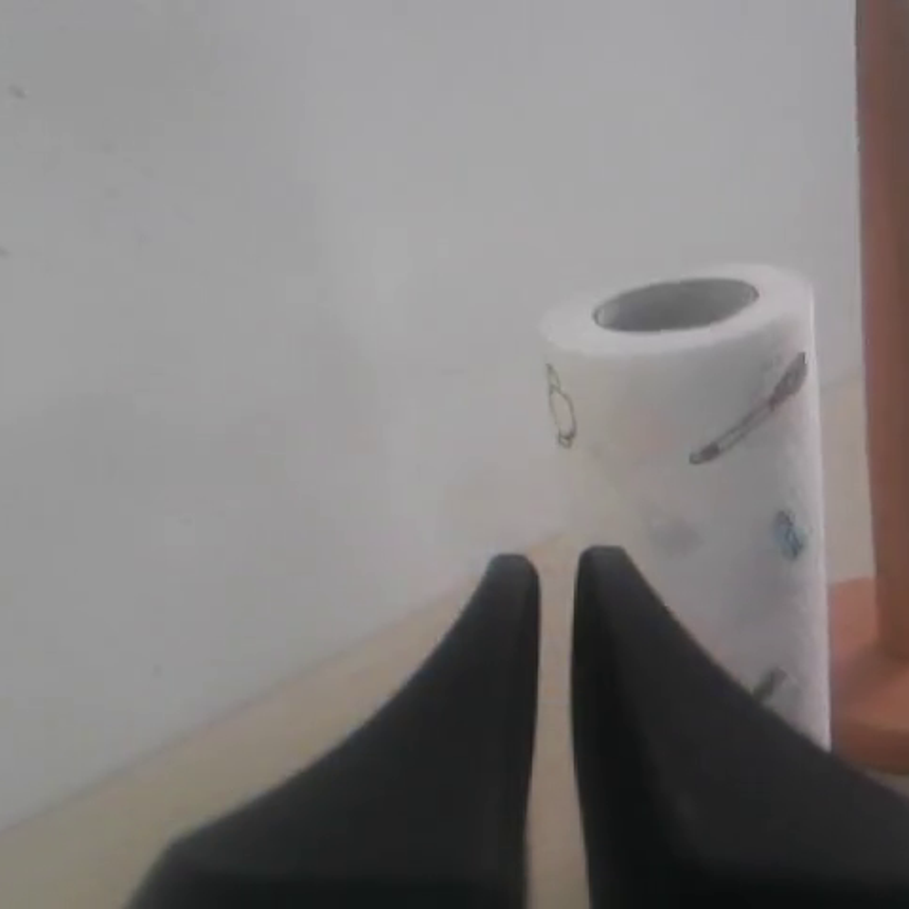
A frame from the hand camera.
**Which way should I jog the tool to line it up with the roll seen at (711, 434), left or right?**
Right.

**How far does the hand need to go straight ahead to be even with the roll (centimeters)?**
~12.1 cm.

